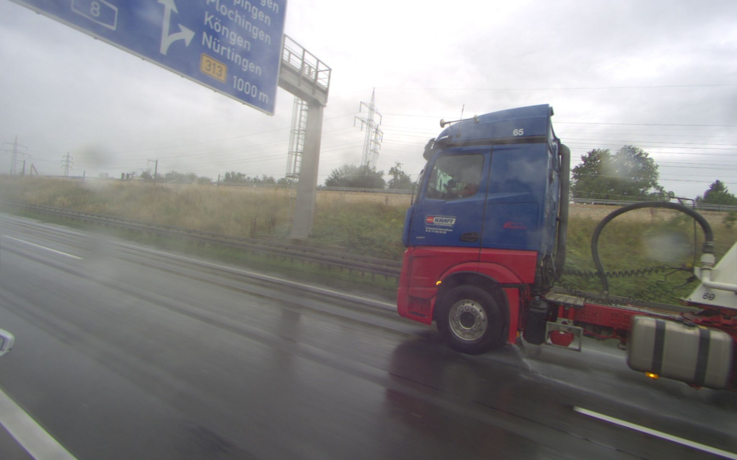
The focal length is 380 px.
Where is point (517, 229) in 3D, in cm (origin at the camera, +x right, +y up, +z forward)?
(213, 15, 549)

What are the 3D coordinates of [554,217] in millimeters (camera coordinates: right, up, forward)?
(2555, 298, 5263)

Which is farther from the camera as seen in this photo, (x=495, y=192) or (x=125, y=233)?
(x=125, y=233)

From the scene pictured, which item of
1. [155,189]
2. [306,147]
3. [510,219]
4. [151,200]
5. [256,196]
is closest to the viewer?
[510,219]

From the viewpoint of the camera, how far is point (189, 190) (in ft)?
111

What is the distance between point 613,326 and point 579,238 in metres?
1.19

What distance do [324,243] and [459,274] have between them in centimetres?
1216

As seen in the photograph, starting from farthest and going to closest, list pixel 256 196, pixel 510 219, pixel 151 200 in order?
pixel 151 200 → pixel 256 196 → pixel 510 219

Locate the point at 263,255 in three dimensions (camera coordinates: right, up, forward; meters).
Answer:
(-4.87, -0.64, 17.29)

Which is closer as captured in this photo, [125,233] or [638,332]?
[638,332]

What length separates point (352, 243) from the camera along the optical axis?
18127 mm

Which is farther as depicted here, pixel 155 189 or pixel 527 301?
pixel 155 189

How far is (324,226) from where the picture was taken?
21.5 m

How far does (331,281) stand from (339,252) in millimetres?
1136

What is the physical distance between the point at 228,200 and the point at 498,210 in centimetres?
2673

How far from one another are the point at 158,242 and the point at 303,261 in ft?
32.5

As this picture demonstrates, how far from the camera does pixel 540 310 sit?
5.20 metres

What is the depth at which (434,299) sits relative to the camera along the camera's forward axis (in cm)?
595

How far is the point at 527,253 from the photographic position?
17.7ft

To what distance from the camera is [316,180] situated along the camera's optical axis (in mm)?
18795

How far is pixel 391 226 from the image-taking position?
20.1m

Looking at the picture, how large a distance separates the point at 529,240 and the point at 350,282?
29.8 feet

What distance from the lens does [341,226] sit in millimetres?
21188
